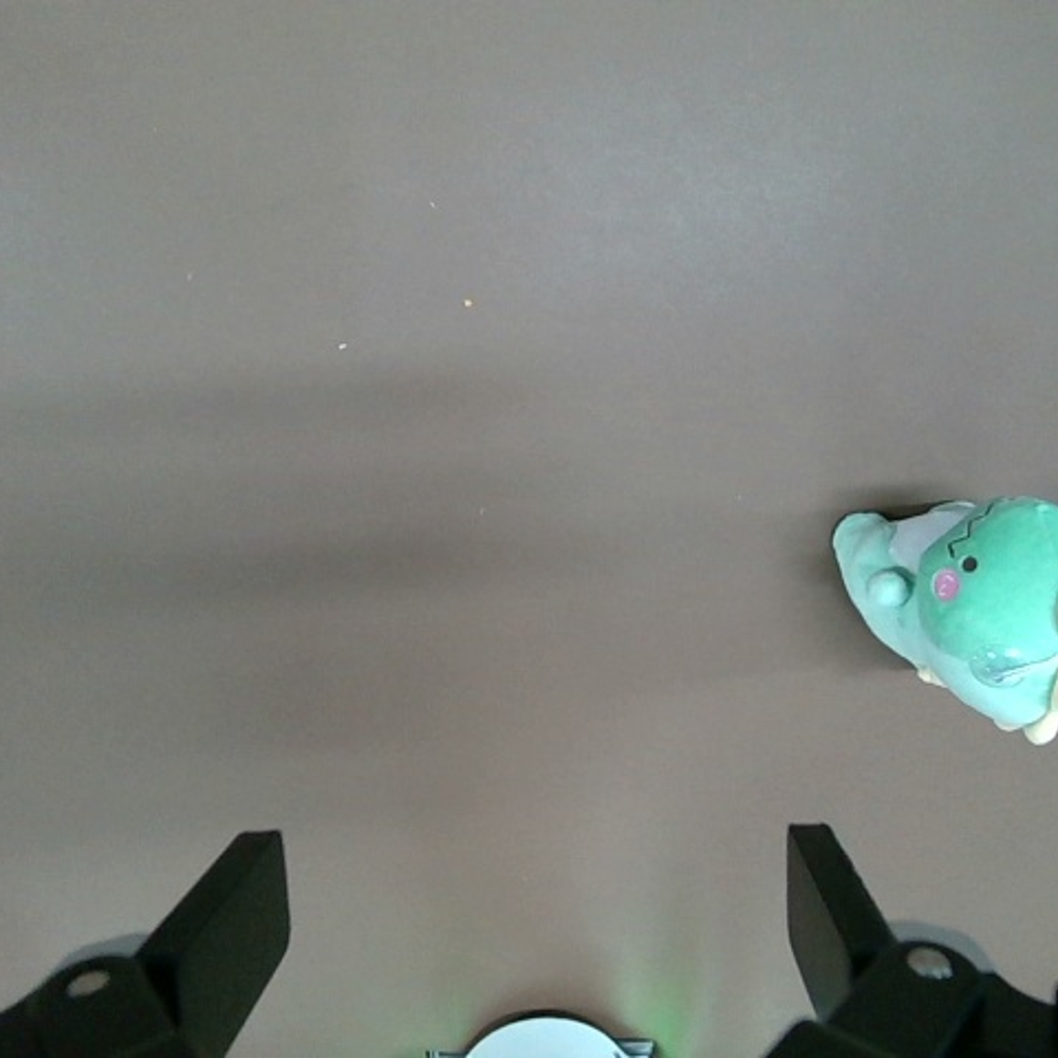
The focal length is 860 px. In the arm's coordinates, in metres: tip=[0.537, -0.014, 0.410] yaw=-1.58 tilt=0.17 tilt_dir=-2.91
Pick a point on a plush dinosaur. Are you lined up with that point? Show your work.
Plush dinosaur: pixel (997, 594)
Where the gripper would land: (544, 448)
Error right in the picture ≈ 0.230 m
Error up in the picture ≈ -0.051 m
Picture right, in the arm's axes = (cos(yaw), sin(yaw)) = (cos(-1.58), sin(-1.58)) = (-0.009, -1.000)
Picture up, in the arm's axes = (-sin(yaw), cos(yaw)) = (1.000, -0.009)
Move = error right × picture right + error up × picture up = 0.230 × (-0.009, -1.000) + (-0.051) × (1.000, -0.009) = (-0.053, -0.230) m
New position = tip + move = (0.537, -0.014) + (-0.053, -0.230) = (0.484, -0.244) m
Length of the move = √((-0.053)² + (-0.230)²) = 0.236 m
Lined up (within 0.02 m)? 0.236 ≥ 0.02, so no
